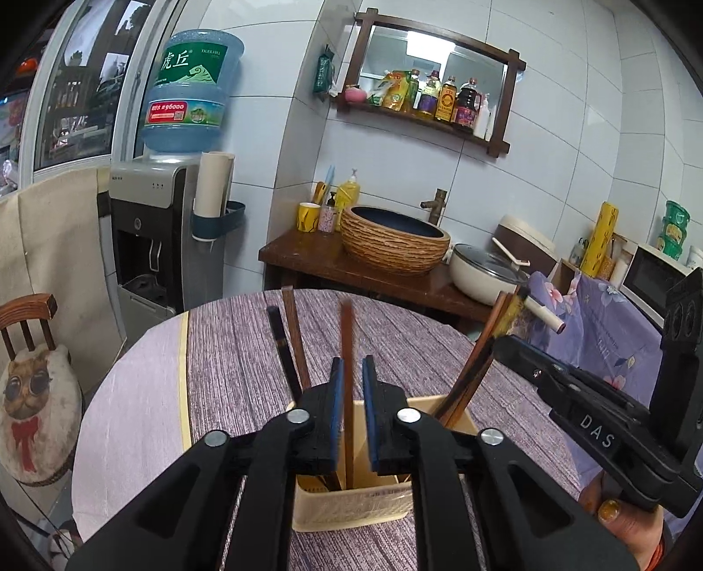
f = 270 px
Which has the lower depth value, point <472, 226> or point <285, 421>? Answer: point <285, 421>
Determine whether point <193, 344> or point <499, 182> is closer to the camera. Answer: point <193, 344>
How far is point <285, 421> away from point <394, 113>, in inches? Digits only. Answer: 43.3
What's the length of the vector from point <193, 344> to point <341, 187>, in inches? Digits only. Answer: 34.1
